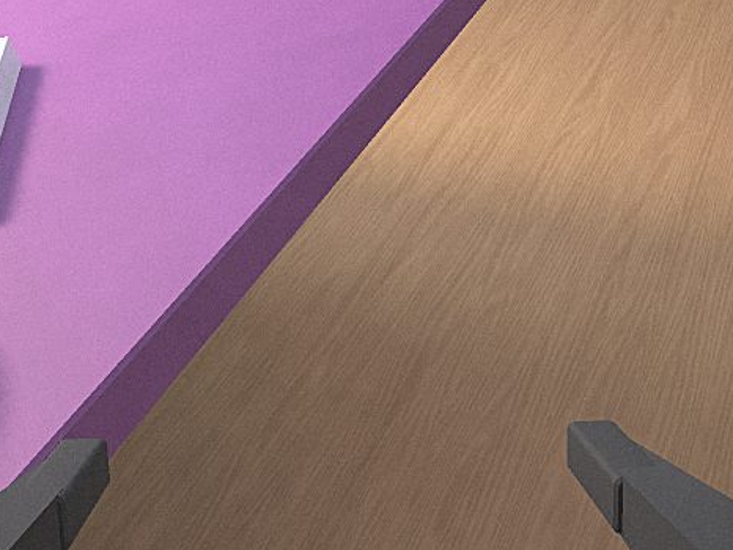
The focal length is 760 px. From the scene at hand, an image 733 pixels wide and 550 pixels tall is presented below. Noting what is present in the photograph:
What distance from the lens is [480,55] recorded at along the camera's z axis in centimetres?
175.4

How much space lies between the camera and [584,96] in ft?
5.120

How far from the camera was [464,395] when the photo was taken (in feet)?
3.513

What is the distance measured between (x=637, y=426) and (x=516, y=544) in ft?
0.744

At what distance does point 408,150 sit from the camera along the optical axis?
5.007 ft

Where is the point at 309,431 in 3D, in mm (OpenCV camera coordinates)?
(-81, 219, 1066)

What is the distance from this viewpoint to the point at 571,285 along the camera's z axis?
1.189m

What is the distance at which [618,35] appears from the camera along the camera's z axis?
171.5 cm

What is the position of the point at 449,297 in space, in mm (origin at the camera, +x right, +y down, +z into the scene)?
(130, 36, 1211)

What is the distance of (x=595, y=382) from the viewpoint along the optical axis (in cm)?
105.3

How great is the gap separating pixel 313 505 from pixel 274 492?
0.192 ft

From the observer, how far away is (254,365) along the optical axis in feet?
3.844

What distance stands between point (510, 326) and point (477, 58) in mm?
829

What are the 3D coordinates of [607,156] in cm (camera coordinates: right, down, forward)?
(43.9, -21.7, 140.6)

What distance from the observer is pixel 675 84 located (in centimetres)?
153.9
